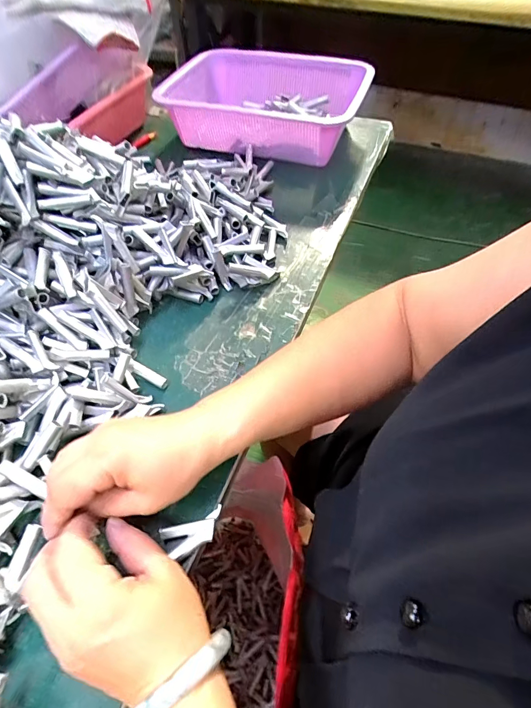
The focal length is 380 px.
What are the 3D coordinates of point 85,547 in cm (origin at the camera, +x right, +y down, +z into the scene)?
(-10.4, 11.2, 22.1)

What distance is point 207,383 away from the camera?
36.2 centimetres

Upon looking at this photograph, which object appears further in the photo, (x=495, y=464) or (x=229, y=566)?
(x=229, y=566)

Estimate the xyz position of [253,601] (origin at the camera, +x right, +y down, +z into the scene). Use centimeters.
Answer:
(-2.0, 42.7, 66.0)

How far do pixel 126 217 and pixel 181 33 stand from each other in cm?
132.3

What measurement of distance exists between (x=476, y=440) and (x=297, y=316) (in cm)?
25.4

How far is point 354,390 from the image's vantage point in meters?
0.307

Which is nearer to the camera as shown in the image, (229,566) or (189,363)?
(189,363)

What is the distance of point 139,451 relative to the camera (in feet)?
0.798

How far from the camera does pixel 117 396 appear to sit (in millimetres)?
337

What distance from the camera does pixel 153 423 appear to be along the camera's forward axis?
269 mm

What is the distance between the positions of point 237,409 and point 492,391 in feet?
0.537

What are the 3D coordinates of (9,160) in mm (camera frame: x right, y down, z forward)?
(-226, -171, 338)

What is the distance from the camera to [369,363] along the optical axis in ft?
0.983

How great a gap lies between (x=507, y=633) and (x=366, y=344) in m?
0.200

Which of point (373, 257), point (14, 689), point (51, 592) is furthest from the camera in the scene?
point (373, 257)

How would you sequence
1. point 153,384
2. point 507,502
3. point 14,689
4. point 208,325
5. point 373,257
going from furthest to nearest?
point 373,257, point 208,325, point 153,384, point 14,689, point 507,502

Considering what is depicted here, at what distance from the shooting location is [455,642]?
140 millimetres

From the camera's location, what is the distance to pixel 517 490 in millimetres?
152

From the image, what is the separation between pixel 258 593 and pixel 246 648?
0.270 ft

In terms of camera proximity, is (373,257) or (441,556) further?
(373,257)

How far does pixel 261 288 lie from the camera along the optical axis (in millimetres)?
430

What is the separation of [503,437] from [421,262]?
1.466 meters
